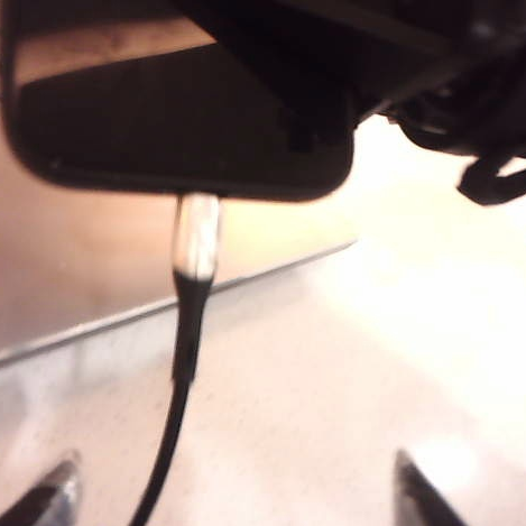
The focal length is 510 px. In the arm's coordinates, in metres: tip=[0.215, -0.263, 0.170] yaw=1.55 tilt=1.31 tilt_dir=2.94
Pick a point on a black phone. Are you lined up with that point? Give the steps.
Black phone: pixel (177, 123)
Going straight down, the gripper lands: below the picture
Gap right in the picture ≈ -0.033 m
Gap up in the picture ≈ 0.057 m
Picture right, in the arm's axes = (cos(yaw), sin(yaw)) = (cos(1.55), sin(1.55)) = (0.021, 1.000)
Picture up, in the arm's axes = (-sin(yaw), cos(yaw)) = (-1.000, 0.021)
Move = gap right × picture right + gap up × picture up = -0.033 × (0.021, 1.000) + 0.057 × (-1.000, 0.021) = (-0.058, -0.032) m
New position = tip + move = (0.215, -0.263) + (-0.058, -0.032) = (0.157, -0.295) m
Length of the move = √((-0.058)² + (-0.032)²) = 0.066 m
Lined up (within 0.02 m)? 0.066 ≥ 0.02, so no
